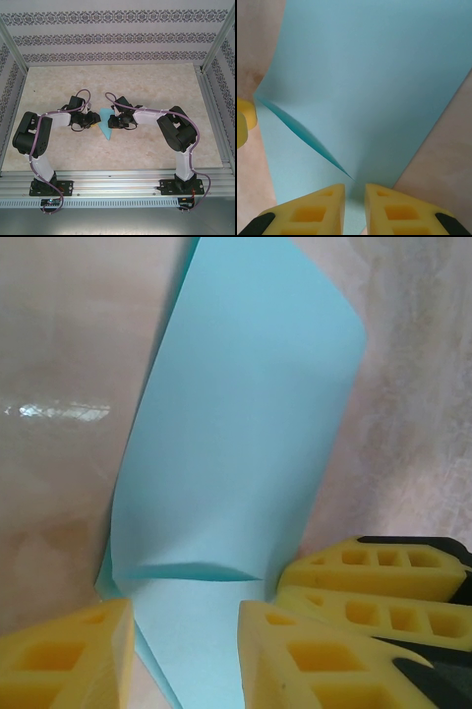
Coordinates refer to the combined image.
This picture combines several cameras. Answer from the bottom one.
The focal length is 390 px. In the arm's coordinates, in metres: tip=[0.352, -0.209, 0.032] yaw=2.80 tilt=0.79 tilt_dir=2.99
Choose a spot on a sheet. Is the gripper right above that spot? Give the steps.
Sheet: pixel (239, 434)
Spot straight below the gripper: (142, 588)
Offset right in the picture ≈ 0.037 m
Offset up in the picture ≈ 0.037 m
Picture right, in the arm's axes = (cos(yaw), sin(yaw)) = (cos(2.80), sin(2.80)) = (-0.942, 0.335)
Picture up, in the arm's axes = (-sin(yaw), cos(yaw)) = (-0.335, -0.942)
Move = offset right * picture right + offset up * picture up = 0.037 * (-0.942, 0.335) + 0.037 * (-0.335, -0.942) = (-0.047, -0.022) m
New position = tip + move = (0.352, -0.209) + (-0.047, -0.022) = (0.305, -0.231) m
Length of the move = sqrt((-0.047)^2 + (-0.022)^2) = 0.052 m
Lined up (within 0.02 m)? 0.052 >= 0.02, so no
